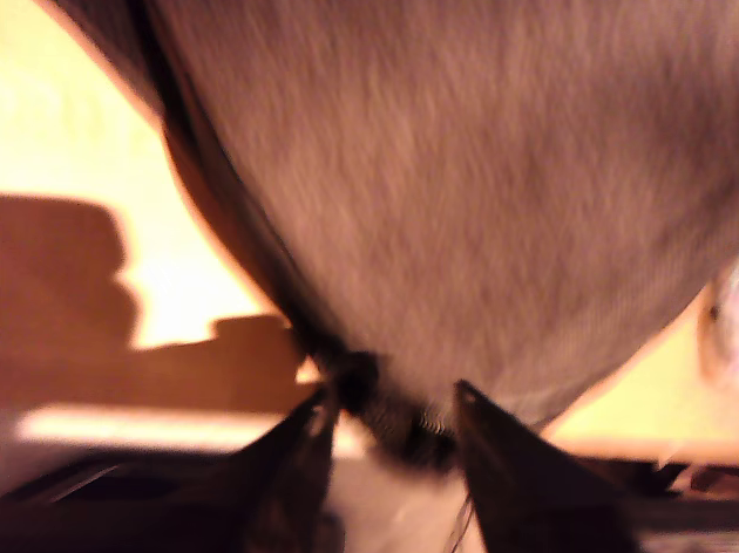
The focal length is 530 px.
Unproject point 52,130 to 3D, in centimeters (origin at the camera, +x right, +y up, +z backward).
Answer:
(-11.4, 5.2, -19.4)

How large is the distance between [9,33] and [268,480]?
0.192m

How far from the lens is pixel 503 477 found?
9.4 cm

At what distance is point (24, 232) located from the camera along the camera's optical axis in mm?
185

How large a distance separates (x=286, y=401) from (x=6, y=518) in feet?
0.593

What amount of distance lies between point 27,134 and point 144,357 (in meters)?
0.089

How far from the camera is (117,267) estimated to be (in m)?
0.202

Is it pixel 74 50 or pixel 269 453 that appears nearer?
pixel 269 453

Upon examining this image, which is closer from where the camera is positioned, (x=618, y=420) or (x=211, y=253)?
(x=211, y=253)

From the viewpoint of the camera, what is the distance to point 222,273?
0.737 ft

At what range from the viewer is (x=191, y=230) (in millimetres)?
219

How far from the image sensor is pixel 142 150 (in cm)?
21.1

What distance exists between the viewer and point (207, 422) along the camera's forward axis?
21.4 centimetres

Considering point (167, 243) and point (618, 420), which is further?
point (618, 420)

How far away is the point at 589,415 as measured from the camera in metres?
0.361

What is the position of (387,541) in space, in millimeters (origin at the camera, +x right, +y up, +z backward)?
(9, -129, -258)

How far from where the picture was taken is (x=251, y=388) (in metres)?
0.227

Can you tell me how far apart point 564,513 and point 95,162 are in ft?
0.646

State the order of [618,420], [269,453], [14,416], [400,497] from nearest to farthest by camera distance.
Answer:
1. [269,453]
2. [14,416]
3. [400,497]
4. [618,420]

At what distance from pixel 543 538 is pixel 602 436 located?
32.6 cm

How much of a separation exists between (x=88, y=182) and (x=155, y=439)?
99 millimetres

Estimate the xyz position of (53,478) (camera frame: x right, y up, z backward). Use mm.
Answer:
(-107, -68, -180)

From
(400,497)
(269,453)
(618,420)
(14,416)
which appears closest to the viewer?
(269,453)
